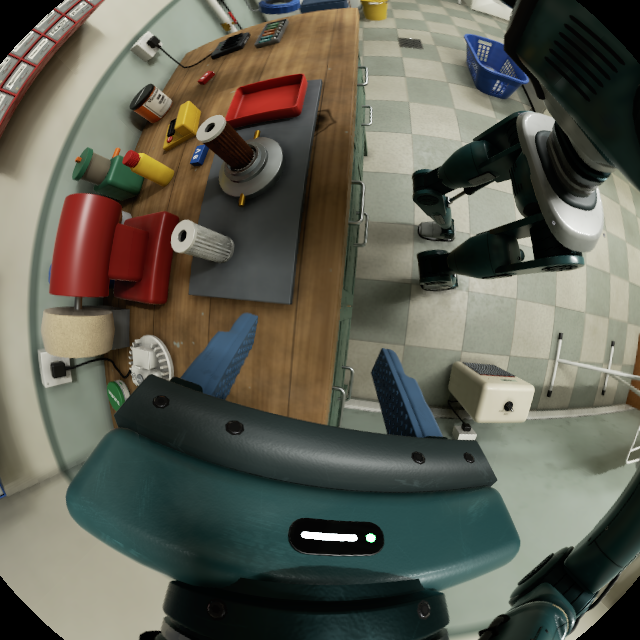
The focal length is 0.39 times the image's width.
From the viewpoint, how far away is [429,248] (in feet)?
3.67

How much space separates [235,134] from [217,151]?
3.5 centimetres

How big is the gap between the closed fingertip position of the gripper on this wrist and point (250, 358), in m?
0.27

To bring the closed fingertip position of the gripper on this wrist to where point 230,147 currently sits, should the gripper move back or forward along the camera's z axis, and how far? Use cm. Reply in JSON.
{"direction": "forward", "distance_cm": 11.8}

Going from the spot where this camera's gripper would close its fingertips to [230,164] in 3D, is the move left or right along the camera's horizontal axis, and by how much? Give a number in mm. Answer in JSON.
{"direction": "left", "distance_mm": 136}

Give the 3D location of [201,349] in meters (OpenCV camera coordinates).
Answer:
(-0.215, 0.053, 0.410)

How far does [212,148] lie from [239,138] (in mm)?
43

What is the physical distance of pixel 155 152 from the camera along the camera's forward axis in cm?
43.7

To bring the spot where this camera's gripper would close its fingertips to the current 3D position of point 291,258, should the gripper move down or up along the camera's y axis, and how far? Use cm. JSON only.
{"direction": "up", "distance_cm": 10.6}

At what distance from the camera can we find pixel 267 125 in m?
0.35

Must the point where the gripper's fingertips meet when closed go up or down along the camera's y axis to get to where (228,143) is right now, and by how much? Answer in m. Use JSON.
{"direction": "up", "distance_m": 0.258}

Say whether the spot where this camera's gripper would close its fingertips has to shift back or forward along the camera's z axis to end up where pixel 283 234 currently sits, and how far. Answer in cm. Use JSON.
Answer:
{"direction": "forward", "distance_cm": 20.1}

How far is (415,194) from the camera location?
673 millimetres

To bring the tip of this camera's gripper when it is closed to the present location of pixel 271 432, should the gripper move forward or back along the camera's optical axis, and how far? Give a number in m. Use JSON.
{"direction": "back", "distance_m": 0.096}

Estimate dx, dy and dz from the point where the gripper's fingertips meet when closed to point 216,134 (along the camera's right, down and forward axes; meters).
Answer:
(-0.131, -0.254, 0.082)

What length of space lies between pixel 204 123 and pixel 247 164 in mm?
100

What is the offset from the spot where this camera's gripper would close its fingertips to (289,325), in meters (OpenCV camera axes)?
(-0.044, -0.008, 0.217)

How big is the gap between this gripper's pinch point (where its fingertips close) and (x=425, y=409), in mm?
75

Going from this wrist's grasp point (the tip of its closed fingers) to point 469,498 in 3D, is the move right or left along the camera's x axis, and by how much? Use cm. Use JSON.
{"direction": "right", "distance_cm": 4.1}

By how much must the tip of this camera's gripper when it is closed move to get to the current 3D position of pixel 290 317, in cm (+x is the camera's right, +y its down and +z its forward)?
(-4.3, -2.0, 21.6)
